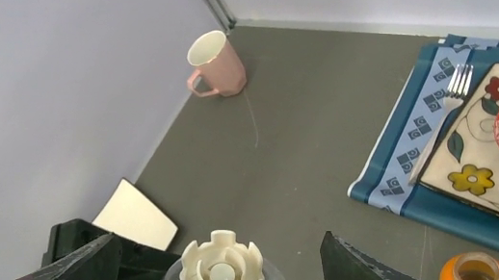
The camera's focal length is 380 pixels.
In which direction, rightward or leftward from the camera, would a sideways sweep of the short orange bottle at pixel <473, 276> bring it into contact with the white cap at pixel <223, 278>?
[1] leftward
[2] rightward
1
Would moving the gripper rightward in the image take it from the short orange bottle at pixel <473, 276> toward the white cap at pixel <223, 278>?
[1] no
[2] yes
1
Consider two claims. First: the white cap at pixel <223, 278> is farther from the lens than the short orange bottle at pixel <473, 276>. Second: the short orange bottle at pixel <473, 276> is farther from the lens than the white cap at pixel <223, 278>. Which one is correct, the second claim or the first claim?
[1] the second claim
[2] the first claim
1
